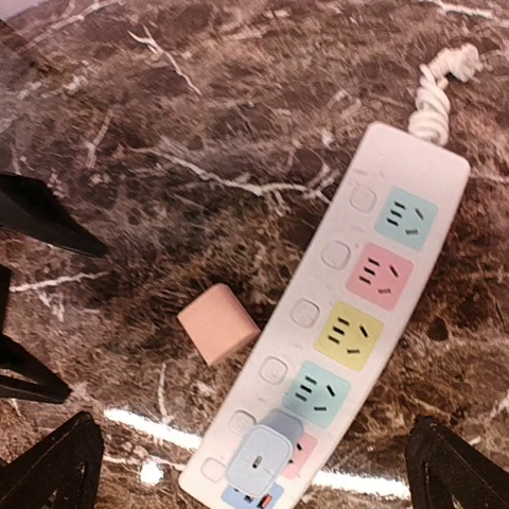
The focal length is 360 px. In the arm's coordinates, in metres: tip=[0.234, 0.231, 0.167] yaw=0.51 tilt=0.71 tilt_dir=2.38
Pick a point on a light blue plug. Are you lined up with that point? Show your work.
Light blue plug: at (262, 456)
Spot straight below the gripper: (307, 385)
Error right in the picture: about -0.019 m
Error up in the picture: about -0.035 m
Picture right, in the arm's axes = (cos(yaw), sin(yaw)) = (cos(0.51), sin(0.51)) = (0.873, 0.488)
Picture up, in the arm's axes = (-sin(yaw), cos(yaw)) = (-0.488, 0.873)
Move = error right * picture right + error up * picture up = -0.019 * (0.873, 0.488) + (-0.035) * (-0.488, 0.873) = (0.000, -0.040) m
Target = tip + move = (0.234, 0.231) + (0.000, -0.040) = (0.234, 0.191) m
Length of the move = sqrt(0.000^2 + (-0.040)^2) = 0.040 m
Lined up (within 0.02 m)? 0.040 >= 0.02, so no
